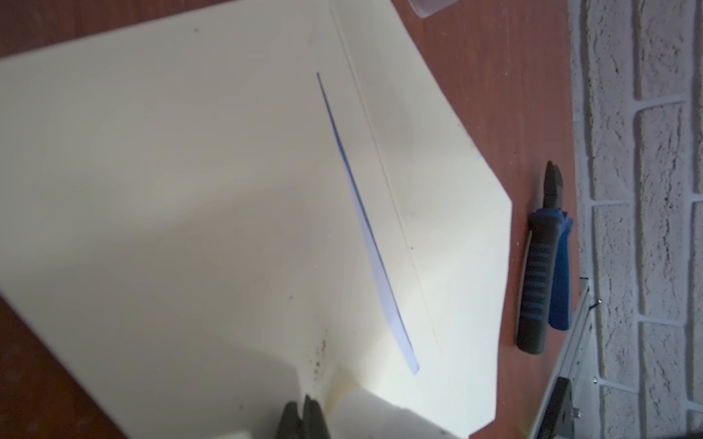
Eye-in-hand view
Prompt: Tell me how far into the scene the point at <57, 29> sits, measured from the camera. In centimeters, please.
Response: 5.4 cm from the camera.

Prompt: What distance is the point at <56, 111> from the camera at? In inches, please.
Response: Roughly 2.1 in from the viewpoint.

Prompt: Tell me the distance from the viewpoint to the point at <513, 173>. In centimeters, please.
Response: It's about 27.2 cm away.

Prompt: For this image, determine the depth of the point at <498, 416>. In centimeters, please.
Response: Depth: 24.1 cm.

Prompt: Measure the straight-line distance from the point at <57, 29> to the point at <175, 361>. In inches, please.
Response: Around 2.6 in, point to point.

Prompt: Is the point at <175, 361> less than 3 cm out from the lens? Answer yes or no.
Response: no

